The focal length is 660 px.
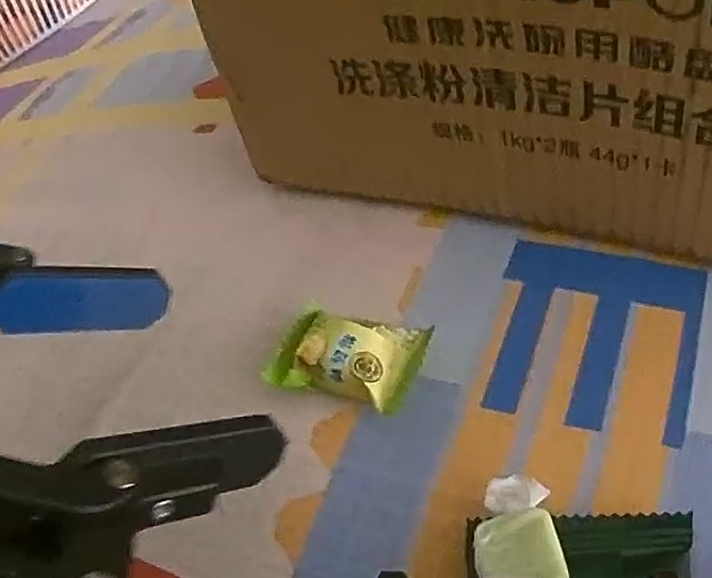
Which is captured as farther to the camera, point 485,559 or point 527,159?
point 527,159

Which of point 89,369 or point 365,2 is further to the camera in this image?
point 89,369

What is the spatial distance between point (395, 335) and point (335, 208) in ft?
0.247

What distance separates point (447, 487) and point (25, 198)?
0.295 metres

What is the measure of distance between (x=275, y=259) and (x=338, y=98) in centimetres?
6.1

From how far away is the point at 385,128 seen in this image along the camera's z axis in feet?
0.661

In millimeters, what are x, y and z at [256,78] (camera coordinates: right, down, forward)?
(-35, -70, 210)

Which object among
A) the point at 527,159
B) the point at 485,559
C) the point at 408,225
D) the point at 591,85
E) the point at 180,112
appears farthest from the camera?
the point at 180,112

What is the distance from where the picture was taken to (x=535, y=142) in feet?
0.576

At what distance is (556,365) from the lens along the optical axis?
0.171 meters

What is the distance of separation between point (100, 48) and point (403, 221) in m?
0.371

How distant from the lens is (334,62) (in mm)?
189

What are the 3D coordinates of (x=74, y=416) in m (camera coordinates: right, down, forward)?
(-0.101, 0.039, 0.213)

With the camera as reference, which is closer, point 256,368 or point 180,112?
point 256,368

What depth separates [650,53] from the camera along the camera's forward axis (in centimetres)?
13.7

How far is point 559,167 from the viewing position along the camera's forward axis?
179 millimetres

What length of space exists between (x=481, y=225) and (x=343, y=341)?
6.7 centimetres

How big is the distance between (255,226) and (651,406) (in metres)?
0.157

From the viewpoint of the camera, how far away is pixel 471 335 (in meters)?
0.186

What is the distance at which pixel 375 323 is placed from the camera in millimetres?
186

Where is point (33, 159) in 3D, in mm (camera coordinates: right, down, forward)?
(-202, -86, 367)

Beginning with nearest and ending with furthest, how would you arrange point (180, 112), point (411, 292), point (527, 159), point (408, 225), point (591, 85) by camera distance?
1. point (591, 85)
2. point (527, 159)
3. point (411, 292)
4. point (408, 225)
5. point (180, 112)

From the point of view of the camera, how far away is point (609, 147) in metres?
0.164
